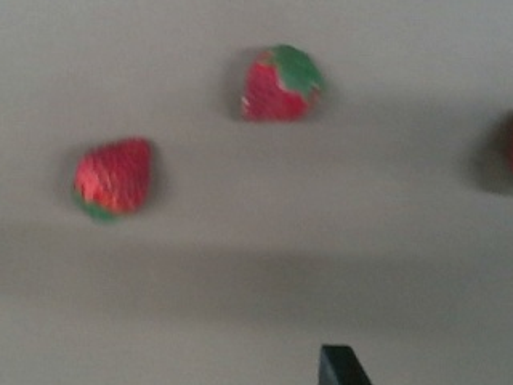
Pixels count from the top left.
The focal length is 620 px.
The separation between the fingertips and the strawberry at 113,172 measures 10.5cm.
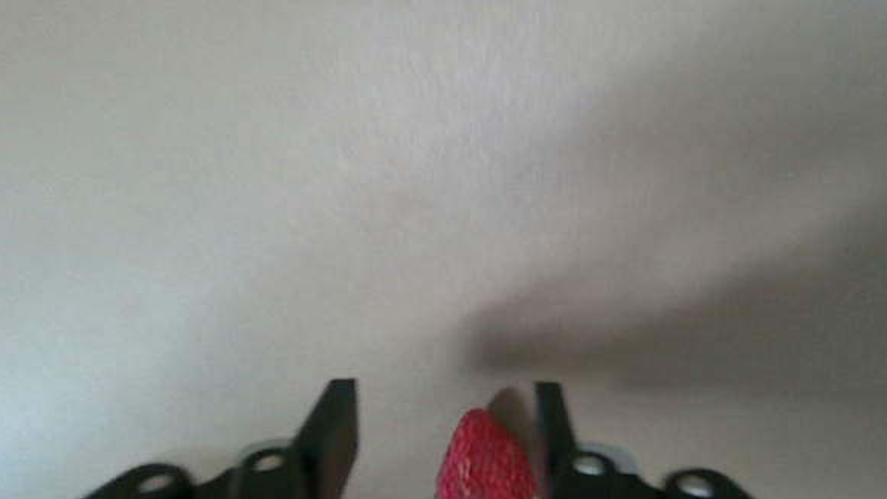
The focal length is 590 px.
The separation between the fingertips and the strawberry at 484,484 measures 2.9cm.
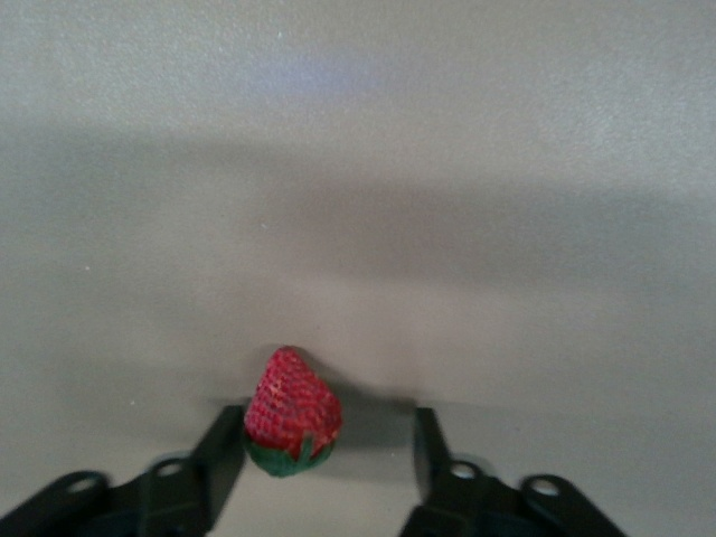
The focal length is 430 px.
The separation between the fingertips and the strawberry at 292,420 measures 3.8cm.
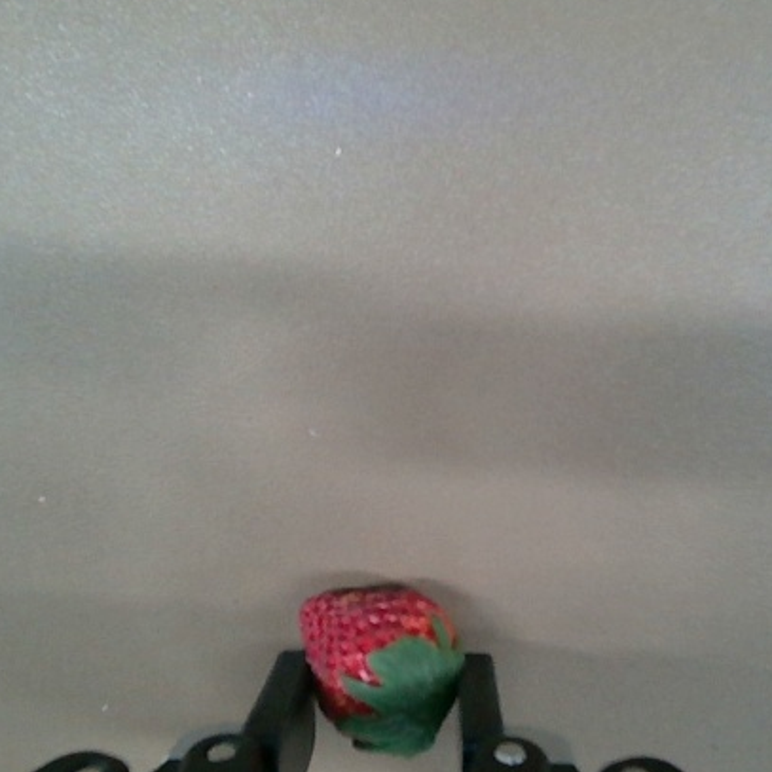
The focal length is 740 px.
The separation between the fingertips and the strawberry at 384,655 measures 2.7cm.
